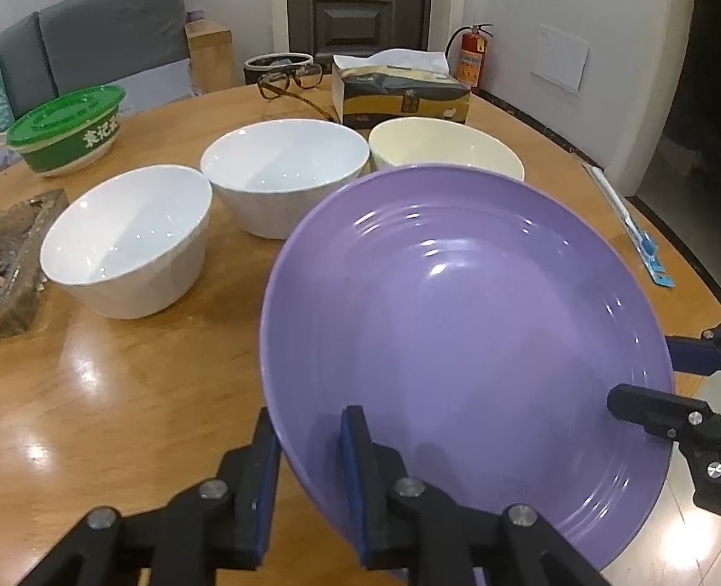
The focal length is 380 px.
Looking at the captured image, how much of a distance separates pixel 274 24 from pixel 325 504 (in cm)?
184.6

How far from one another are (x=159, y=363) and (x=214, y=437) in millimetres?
59

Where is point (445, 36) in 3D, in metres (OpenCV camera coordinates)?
(0.524, -1.448, 1.710)

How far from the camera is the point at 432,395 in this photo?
0.155m

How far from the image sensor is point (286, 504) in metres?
0.146

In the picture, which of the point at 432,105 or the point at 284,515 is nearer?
the point at 284,515

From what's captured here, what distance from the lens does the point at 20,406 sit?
15.2 centimetres

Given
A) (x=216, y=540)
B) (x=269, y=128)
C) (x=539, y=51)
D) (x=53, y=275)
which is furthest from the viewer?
(x=539, y=51)

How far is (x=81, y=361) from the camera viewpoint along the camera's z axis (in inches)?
7.13

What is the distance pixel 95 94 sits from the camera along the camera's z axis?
1.184 ft

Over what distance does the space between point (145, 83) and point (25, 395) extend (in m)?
1.254

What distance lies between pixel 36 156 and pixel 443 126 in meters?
0.446

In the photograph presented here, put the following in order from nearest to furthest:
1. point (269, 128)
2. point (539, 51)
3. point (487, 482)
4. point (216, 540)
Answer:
point (216, 540), point (487, 482), point (269, 128), point (539, 51)

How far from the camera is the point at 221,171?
25.1 centimetres

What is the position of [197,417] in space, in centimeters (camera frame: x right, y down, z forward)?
(-8.3, 6.4, 17.0)

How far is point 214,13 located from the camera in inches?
46.69

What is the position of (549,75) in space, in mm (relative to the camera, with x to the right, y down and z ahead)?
(922, -1030, 1374)

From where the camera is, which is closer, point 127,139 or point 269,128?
point 269,128

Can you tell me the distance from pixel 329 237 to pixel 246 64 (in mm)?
1454

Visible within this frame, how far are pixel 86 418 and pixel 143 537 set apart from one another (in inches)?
5.87

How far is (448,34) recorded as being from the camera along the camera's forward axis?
168.0cm

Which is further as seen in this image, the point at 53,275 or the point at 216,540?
the point at 53,275

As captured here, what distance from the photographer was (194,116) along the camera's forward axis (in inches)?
17.44
